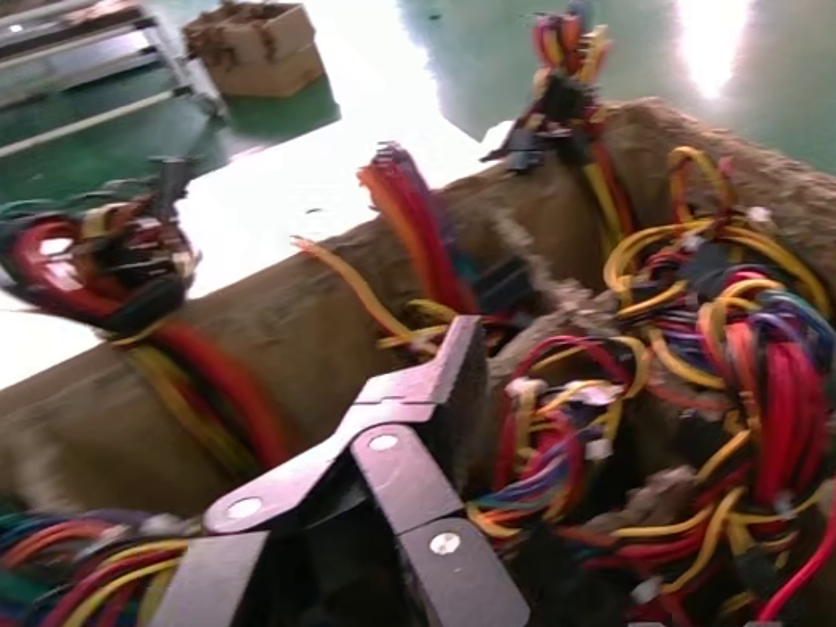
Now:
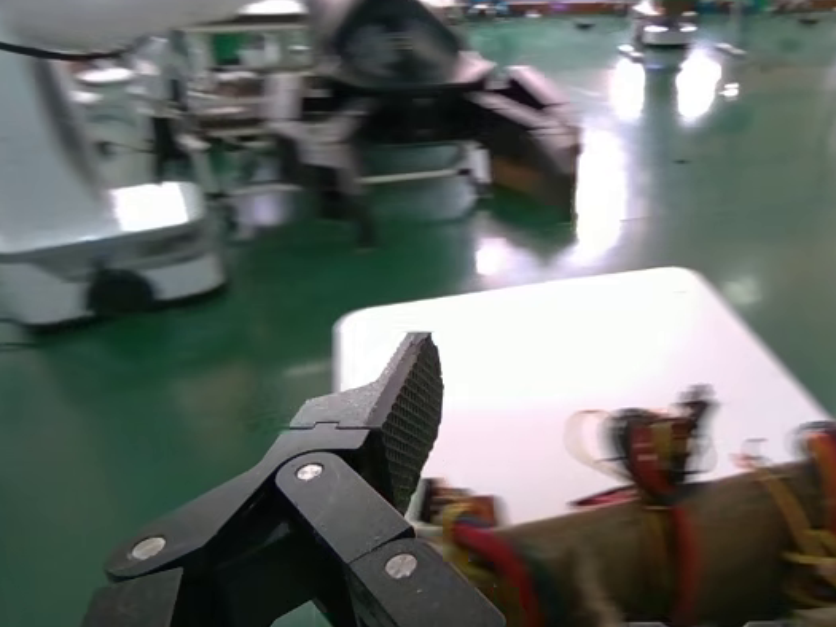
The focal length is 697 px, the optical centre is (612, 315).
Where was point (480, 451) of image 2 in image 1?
hidden
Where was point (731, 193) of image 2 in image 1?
[504, 40]
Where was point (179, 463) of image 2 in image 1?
out of view
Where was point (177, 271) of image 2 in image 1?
out of view
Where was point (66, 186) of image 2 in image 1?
out of view
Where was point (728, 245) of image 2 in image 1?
[511, 95]
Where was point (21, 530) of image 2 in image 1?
out of view
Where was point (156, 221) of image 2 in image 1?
out of view
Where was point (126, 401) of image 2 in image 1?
out of view
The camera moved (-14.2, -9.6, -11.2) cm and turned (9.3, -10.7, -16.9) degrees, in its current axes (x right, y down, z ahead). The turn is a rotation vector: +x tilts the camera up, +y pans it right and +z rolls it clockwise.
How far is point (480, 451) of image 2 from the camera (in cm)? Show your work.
Same point in image 1: hidden, so can't triangulate
Estimated depth ≈ 77.4 cm
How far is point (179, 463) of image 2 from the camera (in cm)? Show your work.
Same point in image 1: out of view, so can't triangulate
Estimated depth ≈ 138.9 cm
